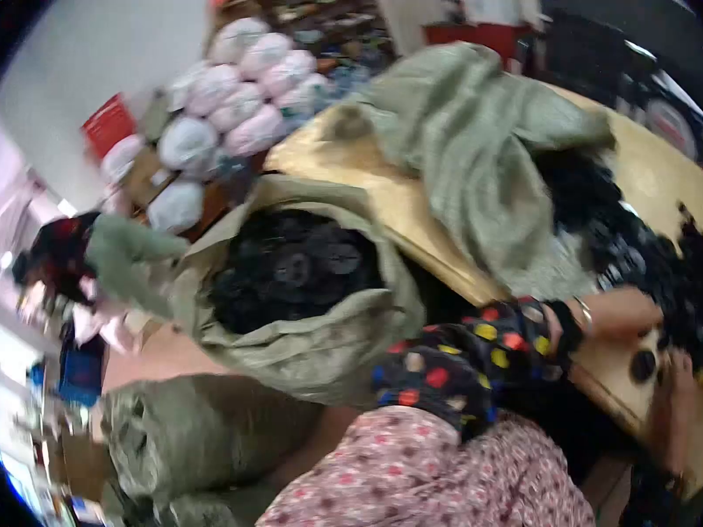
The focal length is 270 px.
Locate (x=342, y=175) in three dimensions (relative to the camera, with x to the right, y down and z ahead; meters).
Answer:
(-0.023, -0.207, 0.614)

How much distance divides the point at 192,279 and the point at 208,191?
1260mm

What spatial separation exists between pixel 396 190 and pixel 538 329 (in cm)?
39.2

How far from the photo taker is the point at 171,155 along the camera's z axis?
1.283 metres

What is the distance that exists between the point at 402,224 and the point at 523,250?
230 mm

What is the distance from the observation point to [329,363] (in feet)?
1.254

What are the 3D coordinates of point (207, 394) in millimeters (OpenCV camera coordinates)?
(-401, 353, 600)

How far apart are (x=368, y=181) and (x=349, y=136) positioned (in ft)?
0.463

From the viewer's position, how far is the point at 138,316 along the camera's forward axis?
4.526 feet

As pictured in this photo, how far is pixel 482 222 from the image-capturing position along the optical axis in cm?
39.2

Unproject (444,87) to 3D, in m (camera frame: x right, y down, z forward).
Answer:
(0.200, -0.398, 0.486)

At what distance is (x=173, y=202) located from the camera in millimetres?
1343

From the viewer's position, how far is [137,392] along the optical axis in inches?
18.52

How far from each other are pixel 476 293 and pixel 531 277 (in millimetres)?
90

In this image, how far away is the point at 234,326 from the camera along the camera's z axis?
0.466m

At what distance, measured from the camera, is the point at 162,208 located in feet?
4.398

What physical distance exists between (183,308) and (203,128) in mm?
1384

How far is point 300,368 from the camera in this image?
397 millimetres
